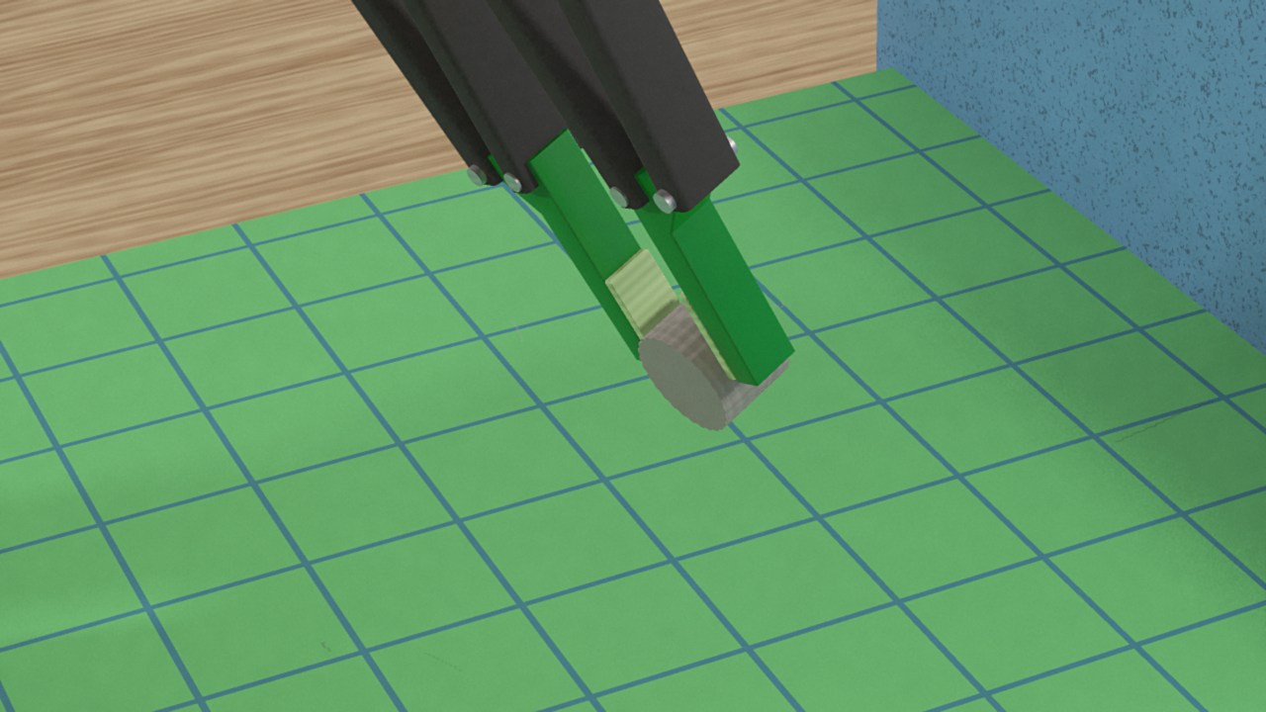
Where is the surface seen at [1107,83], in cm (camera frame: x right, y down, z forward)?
(15.1, -8.7, 94.3)

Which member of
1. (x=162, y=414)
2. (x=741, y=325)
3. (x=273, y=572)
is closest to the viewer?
(x=741, y=325)

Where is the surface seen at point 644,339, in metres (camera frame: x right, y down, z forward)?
(0.002, -0.003, 0.595)

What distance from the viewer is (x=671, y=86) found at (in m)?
0.536

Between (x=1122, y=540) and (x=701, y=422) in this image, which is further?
(x=1122, y=540)

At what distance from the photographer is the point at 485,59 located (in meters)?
0.578

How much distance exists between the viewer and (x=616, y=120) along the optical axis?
1.815ft

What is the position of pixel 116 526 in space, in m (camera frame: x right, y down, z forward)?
(-0.146, 0.048, 0.837)

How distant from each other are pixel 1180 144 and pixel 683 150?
40.5 cm

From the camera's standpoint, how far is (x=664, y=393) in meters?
0.606

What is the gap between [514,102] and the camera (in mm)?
584

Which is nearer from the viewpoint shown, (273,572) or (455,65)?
(455,65)

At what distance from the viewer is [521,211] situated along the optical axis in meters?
0.991

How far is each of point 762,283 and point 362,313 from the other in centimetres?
12.7

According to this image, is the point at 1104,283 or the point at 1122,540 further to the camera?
the point at 1104,283

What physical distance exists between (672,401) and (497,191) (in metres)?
0.407

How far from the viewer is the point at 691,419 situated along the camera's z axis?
23.80 inches

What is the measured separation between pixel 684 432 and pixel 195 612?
0.158 metres

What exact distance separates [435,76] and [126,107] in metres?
2.385

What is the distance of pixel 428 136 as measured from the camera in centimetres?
285.2

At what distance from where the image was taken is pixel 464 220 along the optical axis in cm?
98.7

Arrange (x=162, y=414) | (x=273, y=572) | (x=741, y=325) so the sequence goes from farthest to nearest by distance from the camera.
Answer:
1. (x=162, y=414)
2. (x=273, y=572)
3. (x=741, y=325)

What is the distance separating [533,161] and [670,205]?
5.2 centimetres
